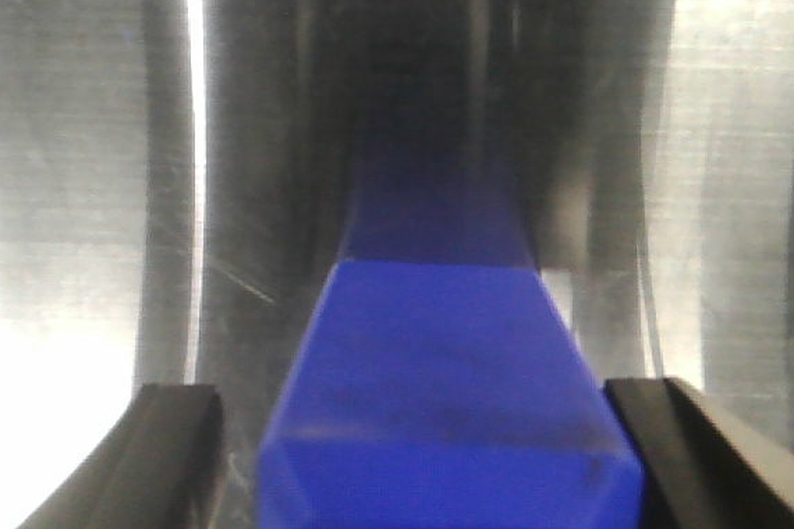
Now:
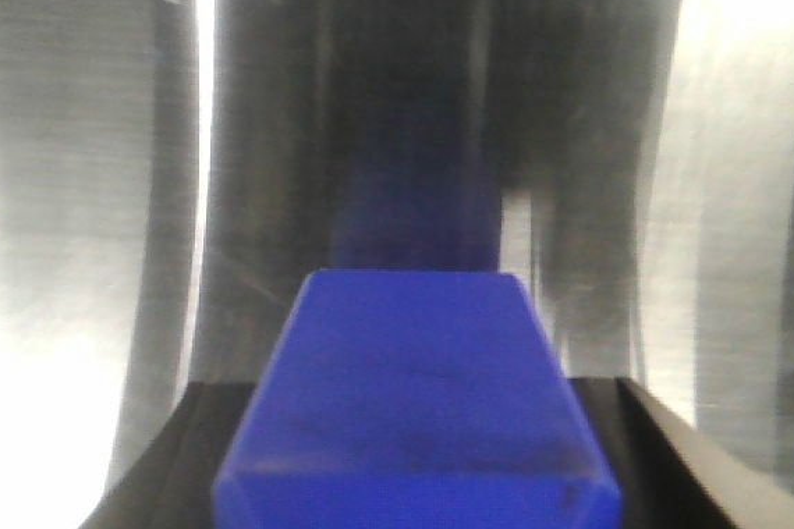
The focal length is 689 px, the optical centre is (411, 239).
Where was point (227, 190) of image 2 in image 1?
[215, 181]
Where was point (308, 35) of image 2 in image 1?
[296, 5]
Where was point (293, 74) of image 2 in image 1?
[281, 50]
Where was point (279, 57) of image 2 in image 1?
[264, 31]
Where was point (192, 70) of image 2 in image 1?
[169, 49]
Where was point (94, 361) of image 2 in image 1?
[80, 372]
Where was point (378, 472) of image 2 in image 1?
moved
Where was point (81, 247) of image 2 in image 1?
[58, 250]
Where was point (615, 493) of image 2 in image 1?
on the gripper
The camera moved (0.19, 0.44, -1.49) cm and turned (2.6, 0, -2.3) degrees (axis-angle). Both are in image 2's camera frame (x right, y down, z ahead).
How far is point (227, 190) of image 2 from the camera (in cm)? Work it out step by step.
In image 1: (215, 181)
Lens distortion: small
Without the rotation = (215, 181) rotated by (-2.6, 0, 2.3) degrees = (217, 205)
Shift in y = 205 - 190 = 15 px
Pixels from centre = 205 - 239 = -34 px
Depth = (focal length * move down - pixels from centre * move ahead) / shift = (689 * 0.44 - (-34) * (-1.49)) / 15 = (303.16 - 50.66) / 15 = 252.5 / 15 = 16.8 cm
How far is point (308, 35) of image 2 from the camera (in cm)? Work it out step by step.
In image 1: (296, 5)
Lens distortion: small
Without the rotation = (296, 5) rotated by (-2.6, 0, 2.3) degrees = (306, 35)
Shift in x = 306 - 308 = -2 px, too small to triangulate
Estimated depth ≈ 15.5 cm
